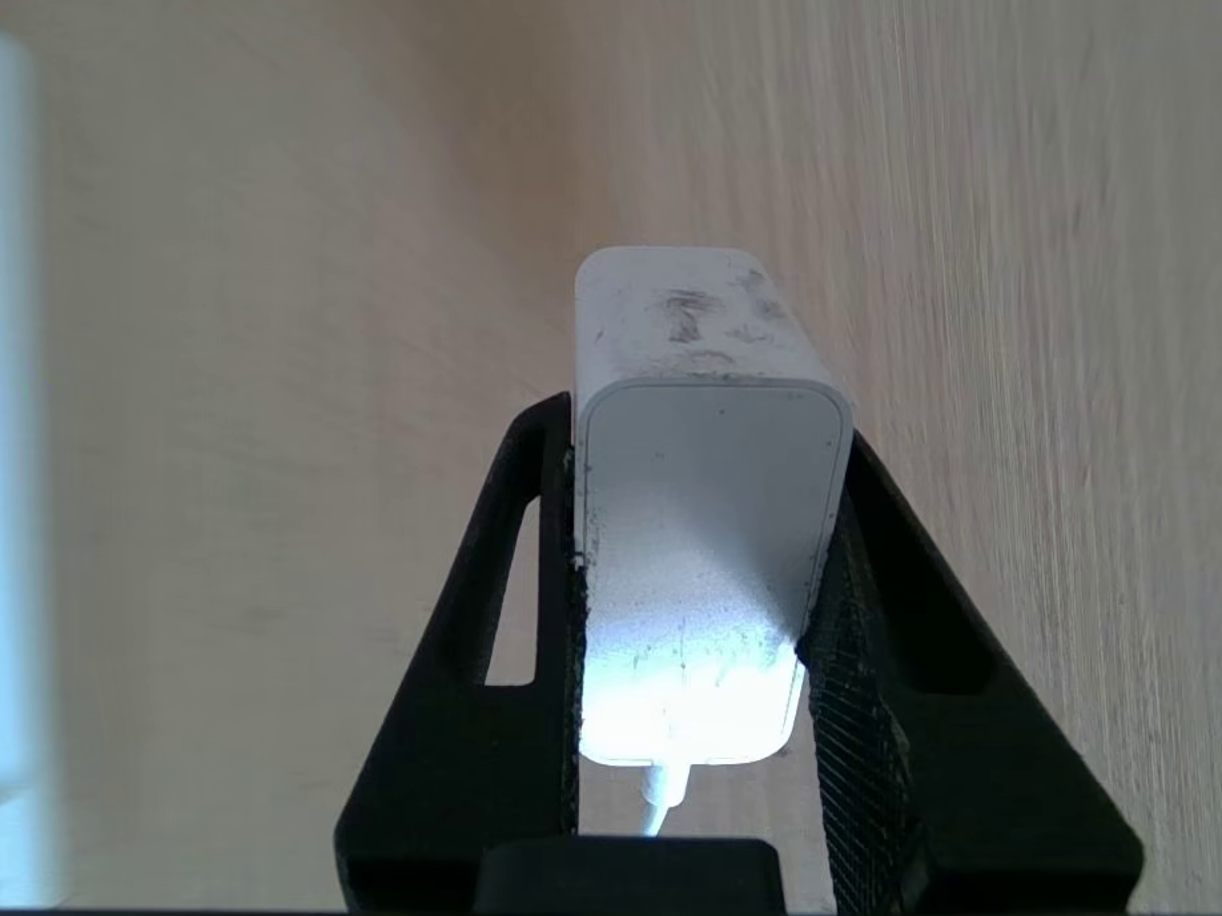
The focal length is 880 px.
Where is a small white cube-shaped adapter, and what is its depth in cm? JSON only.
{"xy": [716, 429], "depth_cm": 9.3}
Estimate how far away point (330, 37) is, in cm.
19.5
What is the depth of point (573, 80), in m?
0.19
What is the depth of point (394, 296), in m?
0.19
